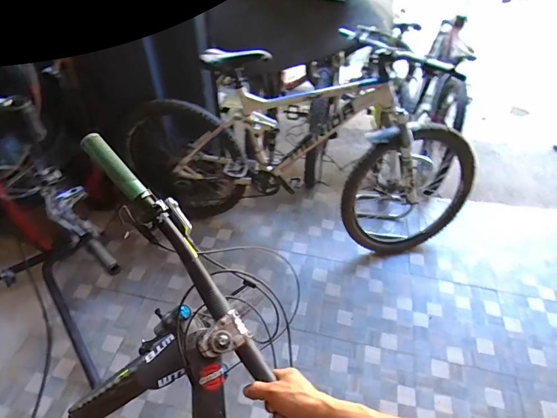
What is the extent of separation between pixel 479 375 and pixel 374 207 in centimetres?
93.5

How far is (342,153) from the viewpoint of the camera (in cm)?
229.6

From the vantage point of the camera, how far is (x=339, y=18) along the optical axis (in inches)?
71.67

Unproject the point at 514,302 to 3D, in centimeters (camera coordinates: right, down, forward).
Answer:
(107.5, 42.6, 162.0)

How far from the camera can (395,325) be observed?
1.513 metres

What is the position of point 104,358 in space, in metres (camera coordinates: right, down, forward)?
(-0.691, 0.594, 1.407)

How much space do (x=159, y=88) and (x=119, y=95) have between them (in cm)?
59.0

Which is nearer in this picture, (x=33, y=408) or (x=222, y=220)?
(x=33, y=408)

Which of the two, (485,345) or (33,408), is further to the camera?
(485,345)

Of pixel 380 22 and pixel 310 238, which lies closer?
pixel 380 22

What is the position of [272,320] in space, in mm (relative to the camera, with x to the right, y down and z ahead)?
(-27, 483, 1540)

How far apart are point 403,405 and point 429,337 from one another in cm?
32.5

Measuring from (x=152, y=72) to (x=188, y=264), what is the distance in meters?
1.210

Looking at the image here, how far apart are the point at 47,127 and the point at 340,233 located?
1.452m

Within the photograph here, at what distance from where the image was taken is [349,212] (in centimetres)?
162.3

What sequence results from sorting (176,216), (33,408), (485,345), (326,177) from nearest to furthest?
(176,216)
(33,408)
(485,345)
(326,177)

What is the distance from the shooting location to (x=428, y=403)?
1.310 metres

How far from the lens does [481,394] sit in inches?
52.70

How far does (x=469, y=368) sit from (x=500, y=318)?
1.001 ft

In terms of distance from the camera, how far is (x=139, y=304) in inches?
63.30

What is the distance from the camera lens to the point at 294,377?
55.3 centimetres

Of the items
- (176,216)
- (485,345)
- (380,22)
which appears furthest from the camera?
(380,22)

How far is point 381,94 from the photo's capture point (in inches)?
50.89
